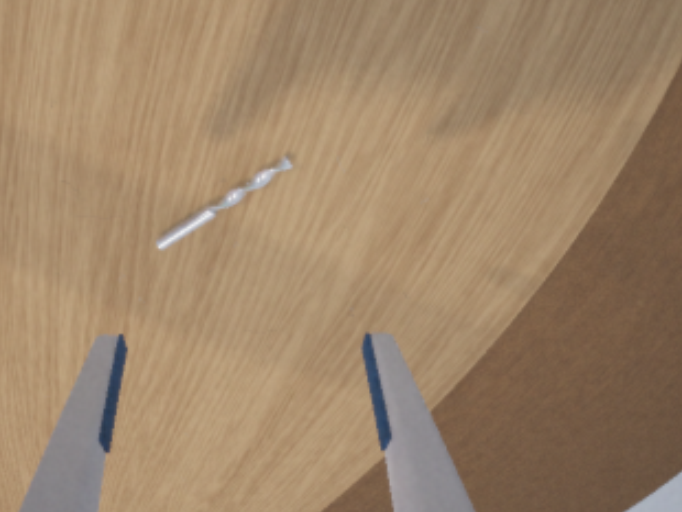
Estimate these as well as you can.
(1) Estimate depth: the spot at [524, 324].
Solution: 1374 millimeters
(2) Estimate depth: the spot at [392, 69].
Solution: 172 millimeters
(3) Estimate depth: the spot at [548, 165].
Solution: 214 millimeters
(4) Estimate depth: the spot at [240, 29].
Solution: 152 millimeters
